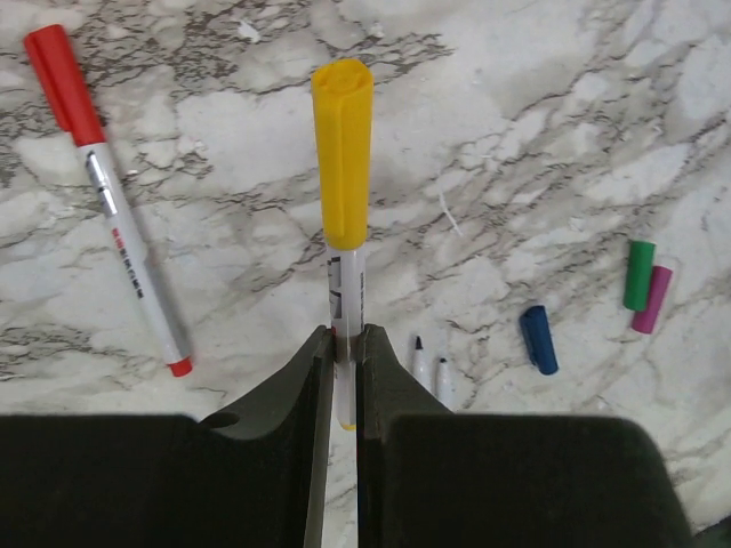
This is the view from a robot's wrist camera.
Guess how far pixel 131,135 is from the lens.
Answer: I'd estimate 7.0 in.
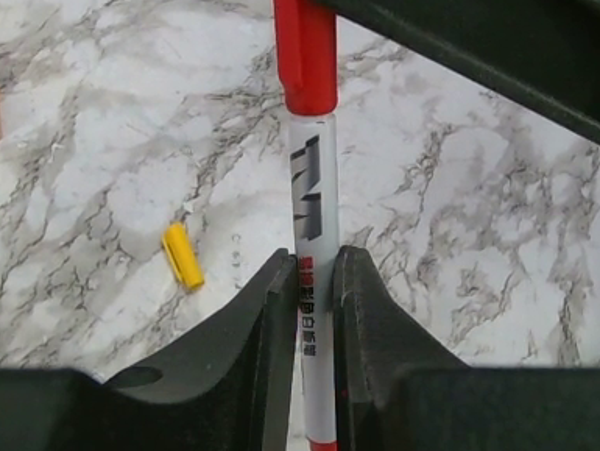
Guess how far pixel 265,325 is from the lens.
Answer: I'd estimate 3.9 in.
